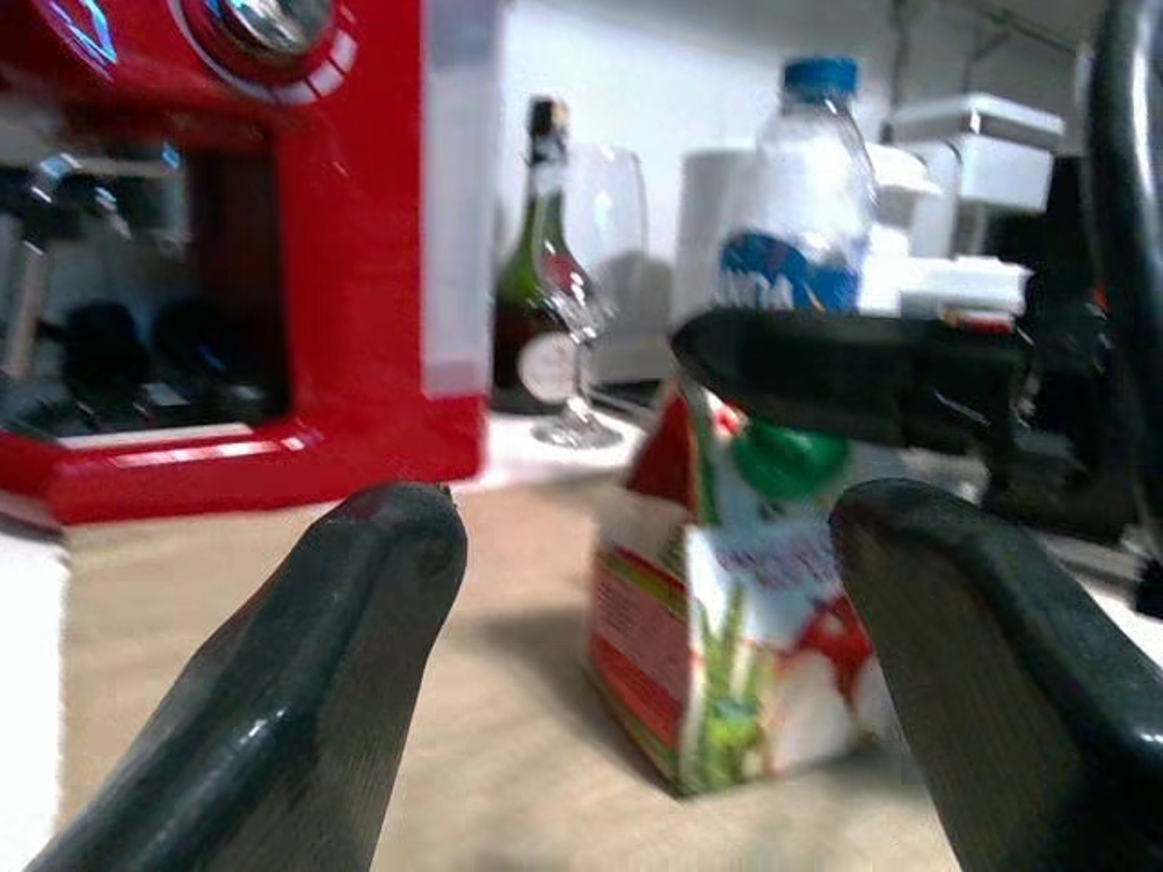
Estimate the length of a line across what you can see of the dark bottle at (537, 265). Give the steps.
Real size ≈ 23.1 cm
Endpoints: (532, 414), (543, 98)
Size in the image = sqrt((543 - 532)^2 + (414 - 98)^2) = 316 px
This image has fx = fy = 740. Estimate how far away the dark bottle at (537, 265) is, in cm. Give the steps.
Distance from the camera = focal length * real size / size in the image = 740 * 23.1 / 316 = 54.1 cm
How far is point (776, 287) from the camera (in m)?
0.292
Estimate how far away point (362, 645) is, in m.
0.066
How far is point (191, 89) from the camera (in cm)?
29.8
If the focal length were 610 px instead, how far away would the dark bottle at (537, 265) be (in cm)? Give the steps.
Distance from the camera = focal length * real size / size in the image = 610 * 23.1 / 316 = 44.6 cm
